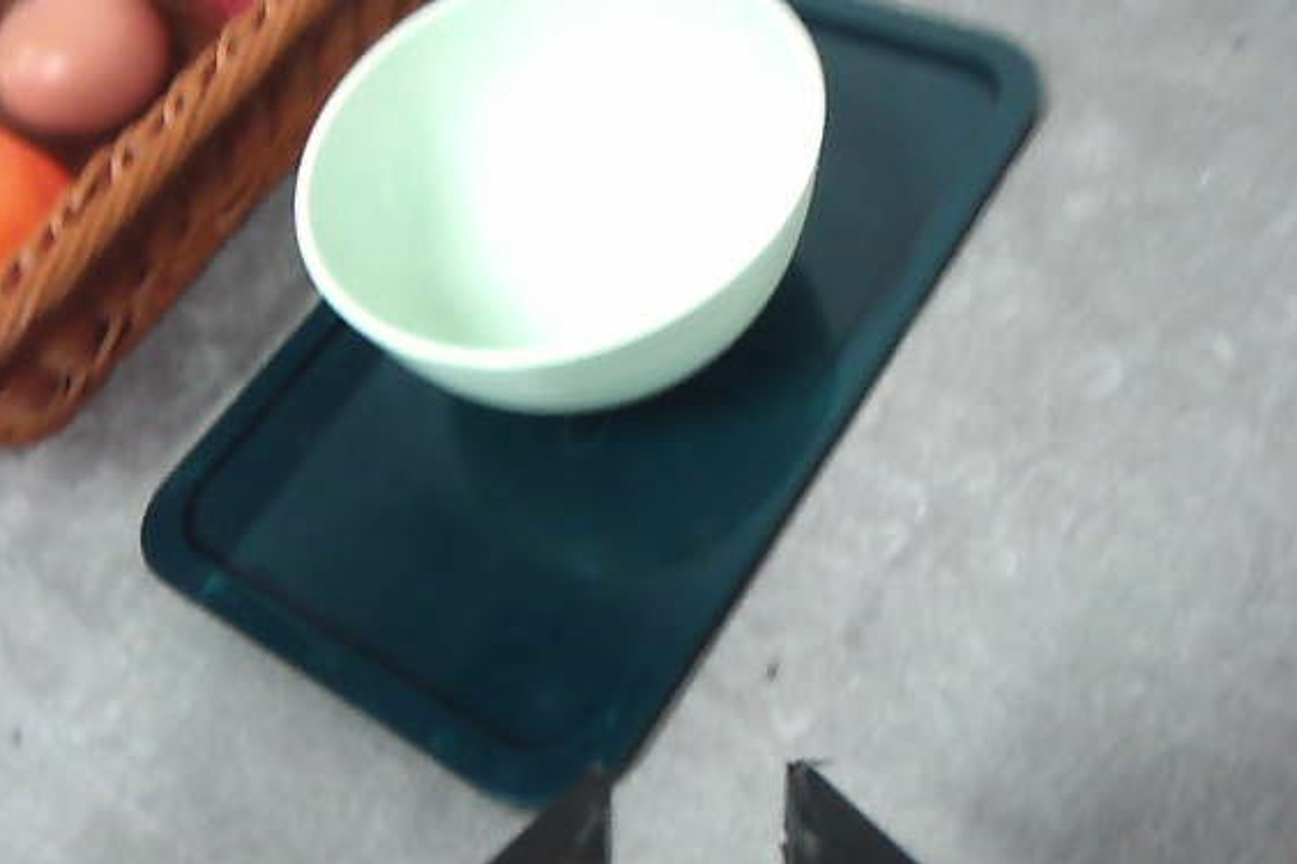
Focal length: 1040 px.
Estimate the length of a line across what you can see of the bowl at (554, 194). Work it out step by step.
Real size ≈ 12.4 cm
Opposite edges: (296, 206), (807, 206)
Apparent size = 807 - 296 = 511 px
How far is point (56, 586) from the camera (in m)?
0.30
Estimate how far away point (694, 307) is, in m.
0.23
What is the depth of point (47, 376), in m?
0.30
